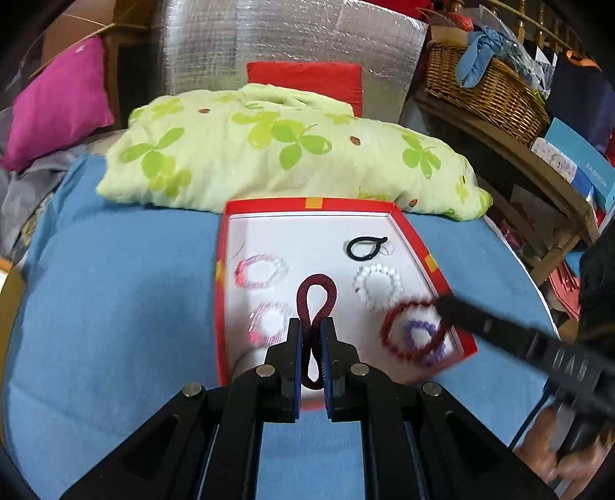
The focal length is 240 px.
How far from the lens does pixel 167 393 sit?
0.163m

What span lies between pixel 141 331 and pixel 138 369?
42 millimetres

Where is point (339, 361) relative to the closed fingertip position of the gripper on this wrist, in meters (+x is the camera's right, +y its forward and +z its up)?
(0.013, -0.046, -0.002)

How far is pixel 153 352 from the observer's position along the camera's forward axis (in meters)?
0.185

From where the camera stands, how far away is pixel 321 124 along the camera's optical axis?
0.319 metres

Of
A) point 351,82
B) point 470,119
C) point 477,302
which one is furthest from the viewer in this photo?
point 351,82

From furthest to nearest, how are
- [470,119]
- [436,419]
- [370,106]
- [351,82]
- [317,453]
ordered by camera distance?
[370,106] > [351,82] > [470,119] > [317,453] > [436,419]

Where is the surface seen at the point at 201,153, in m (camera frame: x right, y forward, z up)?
(-0.144, 0.274, 0.151)

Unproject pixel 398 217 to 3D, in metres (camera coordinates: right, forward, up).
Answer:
(0.147, 0.358, 0.076)

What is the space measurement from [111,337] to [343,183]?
1.213 ft

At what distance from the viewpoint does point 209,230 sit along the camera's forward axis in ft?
1.006

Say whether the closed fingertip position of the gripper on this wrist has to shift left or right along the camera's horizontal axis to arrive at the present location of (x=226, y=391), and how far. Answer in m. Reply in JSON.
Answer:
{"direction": "left", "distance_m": 0.029}

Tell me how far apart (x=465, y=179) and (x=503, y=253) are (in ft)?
0.634

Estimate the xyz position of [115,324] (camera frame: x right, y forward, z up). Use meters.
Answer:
(-0.211, 0.190, -0.066)

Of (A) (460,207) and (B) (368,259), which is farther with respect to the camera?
(A) (460,207)

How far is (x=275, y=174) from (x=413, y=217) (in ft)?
0.866

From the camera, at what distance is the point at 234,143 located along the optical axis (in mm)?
286

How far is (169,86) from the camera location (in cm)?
58.5

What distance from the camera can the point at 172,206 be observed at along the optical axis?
1.029 feet

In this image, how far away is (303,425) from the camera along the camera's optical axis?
0.552ft

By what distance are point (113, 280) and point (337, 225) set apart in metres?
0.320

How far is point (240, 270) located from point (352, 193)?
207mm

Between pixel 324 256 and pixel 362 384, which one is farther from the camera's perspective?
pixel 324 256

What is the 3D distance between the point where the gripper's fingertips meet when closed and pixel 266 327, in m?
0.104

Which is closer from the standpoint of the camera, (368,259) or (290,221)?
(368,259)

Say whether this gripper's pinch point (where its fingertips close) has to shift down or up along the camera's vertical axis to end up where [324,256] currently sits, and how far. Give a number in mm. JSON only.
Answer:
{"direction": "up", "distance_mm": 44}

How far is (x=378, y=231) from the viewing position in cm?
34.7
